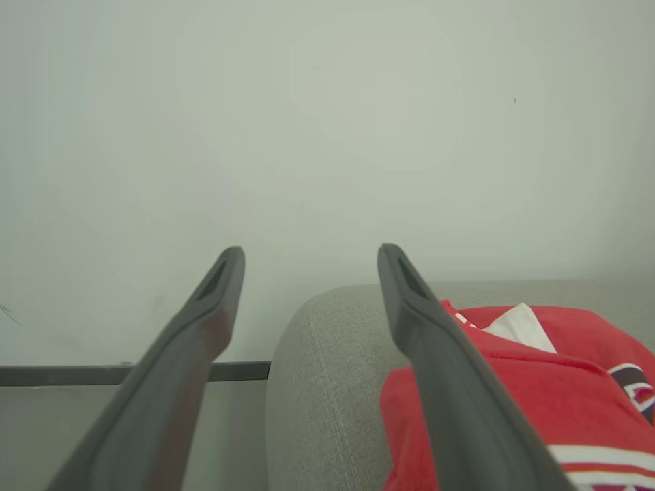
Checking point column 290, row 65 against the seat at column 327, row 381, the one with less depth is the seat at column 327, row 381.
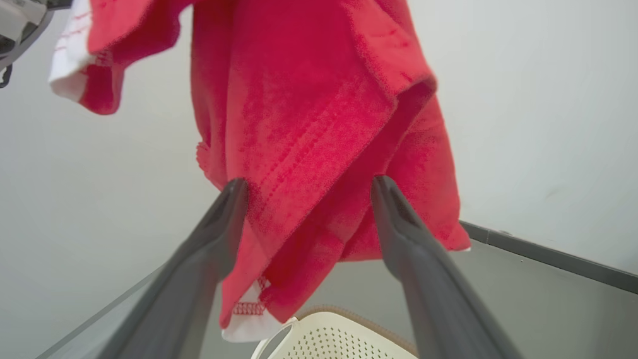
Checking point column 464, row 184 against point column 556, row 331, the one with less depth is point column 556, row 331.
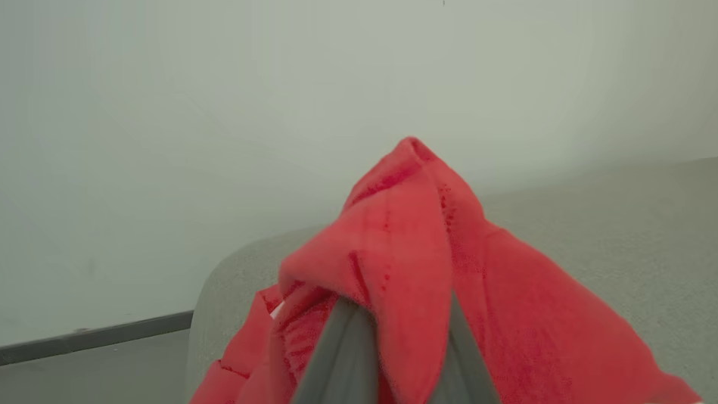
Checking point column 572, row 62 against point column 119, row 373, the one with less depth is point column 572, row 62.
